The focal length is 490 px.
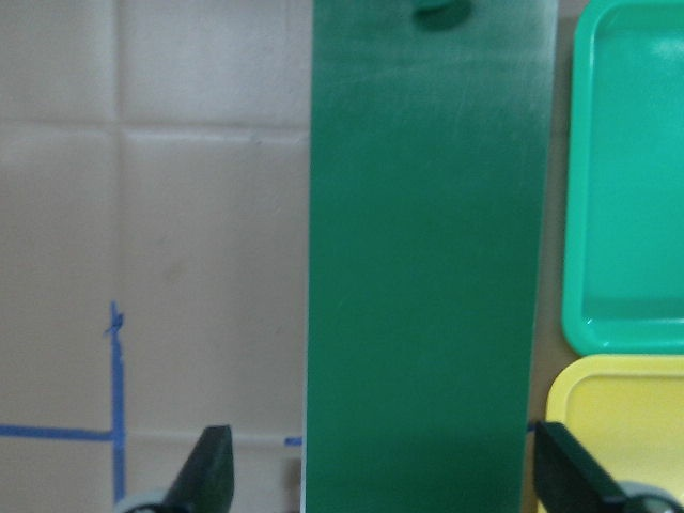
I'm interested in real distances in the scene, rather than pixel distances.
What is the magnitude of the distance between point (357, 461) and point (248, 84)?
0.282m

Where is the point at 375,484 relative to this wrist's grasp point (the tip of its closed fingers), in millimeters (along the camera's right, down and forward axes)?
(8, 96, 173)

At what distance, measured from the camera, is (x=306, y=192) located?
1.252 ft

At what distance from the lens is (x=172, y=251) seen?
0.388 meters

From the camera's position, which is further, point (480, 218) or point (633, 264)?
point (633, 264)

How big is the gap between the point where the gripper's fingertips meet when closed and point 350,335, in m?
0.161

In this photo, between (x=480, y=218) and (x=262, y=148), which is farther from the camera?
(x=262, y=148)

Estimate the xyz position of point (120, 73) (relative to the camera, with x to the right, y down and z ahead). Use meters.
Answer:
(-0.173, -0.136, 0.373)

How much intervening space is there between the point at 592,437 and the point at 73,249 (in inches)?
17.43

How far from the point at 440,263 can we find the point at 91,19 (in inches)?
12.42

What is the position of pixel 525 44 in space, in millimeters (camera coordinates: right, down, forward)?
(107, -127, 299)

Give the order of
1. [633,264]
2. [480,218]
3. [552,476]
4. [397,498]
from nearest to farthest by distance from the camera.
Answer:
[552,476]
[480,218]
[397,498]
[633,264]

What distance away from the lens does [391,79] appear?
30.2cm

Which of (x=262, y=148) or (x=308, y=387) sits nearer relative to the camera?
(x=308, y=387)

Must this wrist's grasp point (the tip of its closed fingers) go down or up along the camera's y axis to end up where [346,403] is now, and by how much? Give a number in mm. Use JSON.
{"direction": "down", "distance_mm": 39}

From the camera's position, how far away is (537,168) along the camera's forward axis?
30.7 cm

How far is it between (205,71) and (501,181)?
0.232 meters

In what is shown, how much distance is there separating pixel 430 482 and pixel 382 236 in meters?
0.170

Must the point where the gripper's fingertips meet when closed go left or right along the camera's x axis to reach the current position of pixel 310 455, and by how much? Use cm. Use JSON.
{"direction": "left", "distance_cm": 3.6}

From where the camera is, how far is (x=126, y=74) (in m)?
0.373

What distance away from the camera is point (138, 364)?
400 mm

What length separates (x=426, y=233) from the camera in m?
0.312

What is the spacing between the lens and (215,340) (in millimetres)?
397

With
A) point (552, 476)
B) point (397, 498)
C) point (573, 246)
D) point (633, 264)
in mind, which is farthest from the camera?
point (633, 264)

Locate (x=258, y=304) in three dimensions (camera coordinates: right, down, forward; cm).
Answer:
(-7.2, 4.0, 39.3)

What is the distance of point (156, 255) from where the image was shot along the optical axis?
389 mm

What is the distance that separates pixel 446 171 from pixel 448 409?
0.156m
